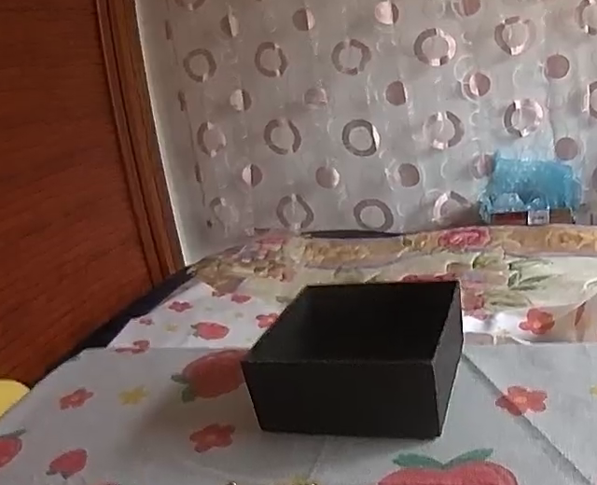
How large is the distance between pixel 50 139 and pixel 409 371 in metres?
1.111

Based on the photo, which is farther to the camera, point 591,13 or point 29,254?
point 591,13

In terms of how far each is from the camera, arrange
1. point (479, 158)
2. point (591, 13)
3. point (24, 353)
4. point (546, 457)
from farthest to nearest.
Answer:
point (479, 158) > point (591, 13) > point (24, 353) > point (546, 457)

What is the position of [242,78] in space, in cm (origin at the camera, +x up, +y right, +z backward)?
(67.1, -24.1, -228.6)

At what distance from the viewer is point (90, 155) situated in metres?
1.315

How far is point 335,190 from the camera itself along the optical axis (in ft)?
7.582

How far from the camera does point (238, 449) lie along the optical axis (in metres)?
0.365

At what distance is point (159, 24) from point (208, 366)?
7.119 feet

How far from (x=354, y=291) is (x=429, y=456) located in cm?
16.6

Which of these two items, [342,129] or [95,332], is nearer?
[95,332]

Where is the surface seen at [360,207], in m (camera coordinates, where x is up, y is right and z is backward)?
(0.141, 0.245, -2.298)

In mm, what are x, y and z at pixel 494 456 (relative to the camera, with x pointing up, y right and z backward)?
(-124, 113, -304)

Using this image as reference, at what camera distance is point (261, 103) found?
2297 millimetres

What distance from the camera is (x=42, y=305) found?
44.50 inches

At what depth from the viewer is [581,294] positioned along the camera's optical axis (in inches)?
42.26

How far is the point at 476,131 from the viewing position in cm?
208.2

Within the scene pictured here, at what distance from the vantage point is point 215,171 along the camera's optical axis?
244.8 cm

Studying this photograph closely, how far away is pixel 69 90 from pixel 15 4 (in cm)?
25.7

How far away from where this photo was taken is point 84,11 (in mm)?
1288

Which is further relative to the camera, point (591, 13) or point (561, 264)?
point (591, 13)

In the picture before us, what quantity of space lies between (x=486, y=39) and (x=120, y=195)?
139.3 centimetres

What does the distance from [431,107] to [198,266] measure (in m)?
1.097

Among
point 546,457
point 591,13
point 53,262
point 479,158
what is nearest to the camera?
point 546,457
